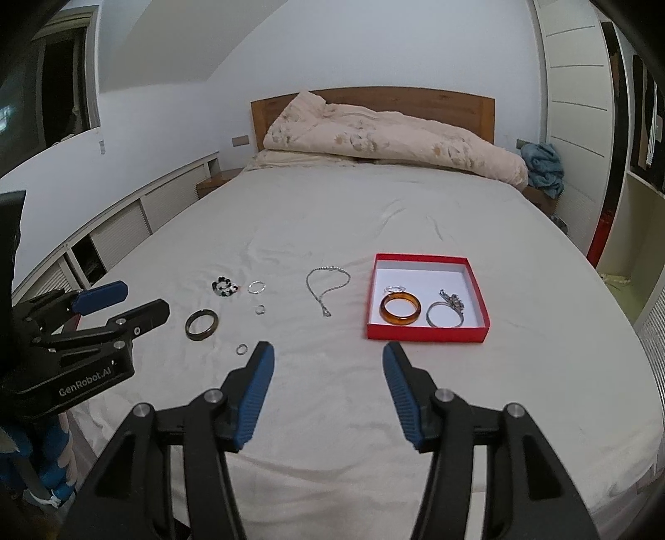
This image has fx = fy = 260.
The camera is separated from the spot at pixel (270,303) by 0.494 metres.
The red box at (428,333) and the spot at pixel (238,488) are 0.350 metres apart.
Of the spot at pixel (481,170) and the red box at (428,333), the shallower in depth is the red box at (428,333).
